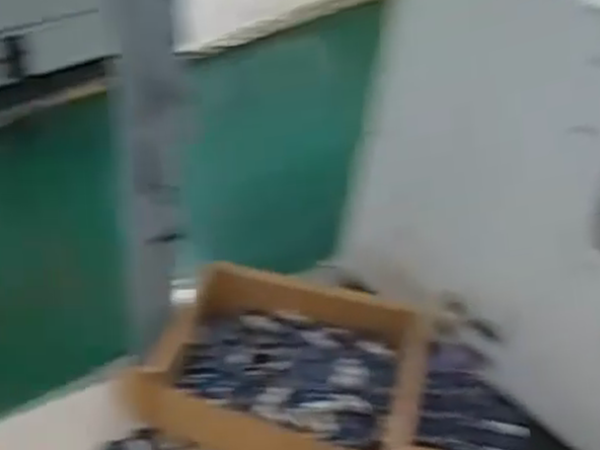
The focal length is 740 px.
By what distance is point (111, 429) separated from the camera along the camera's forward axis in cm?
49.1

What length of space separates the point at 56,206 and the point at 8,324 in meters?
0.154

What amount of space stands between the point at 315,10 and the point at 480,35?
62.1cm

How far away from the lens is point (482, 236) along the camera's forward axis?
0.526 meters

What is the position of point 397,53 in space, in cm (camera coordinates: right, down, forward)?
(5.9, -11.1, 53.3)

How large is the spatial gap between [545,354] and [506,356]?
0.107 feet

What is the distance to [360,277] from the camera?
626 millimetres

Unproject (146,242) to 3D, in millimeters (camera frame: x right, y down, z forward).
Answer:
(-101, 11, 481)

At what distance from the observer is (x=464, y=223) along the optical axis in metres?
0.533

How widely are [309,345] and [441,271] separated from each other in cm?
10.6

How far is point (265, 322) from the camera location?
0.573m

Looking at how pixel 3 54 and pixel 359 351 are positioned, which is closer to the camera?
pixel 359 351

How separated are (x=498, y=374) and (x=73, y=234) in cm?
51.7

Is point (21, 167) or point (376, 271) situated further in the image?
point (21, 167)

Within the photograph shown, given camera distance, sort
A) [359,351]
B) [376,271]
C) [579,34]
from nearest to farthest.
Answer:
[579,34], [359,351], [376,271]

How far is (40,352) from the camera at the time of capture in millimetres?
809

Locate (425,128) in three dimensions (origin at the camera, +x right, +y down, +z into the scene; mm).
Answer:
(77, -61, 530)

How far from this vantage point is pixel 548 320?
512 mm

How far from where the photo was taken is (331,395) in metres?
0.503

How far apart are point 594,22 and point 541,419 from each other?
0.826 feet

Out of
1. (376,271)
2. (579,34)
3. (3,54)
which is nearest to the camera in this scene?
(579,34)

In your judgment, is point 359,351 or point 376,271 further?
point 376,271

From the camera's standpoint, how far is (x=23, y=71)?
840 mm
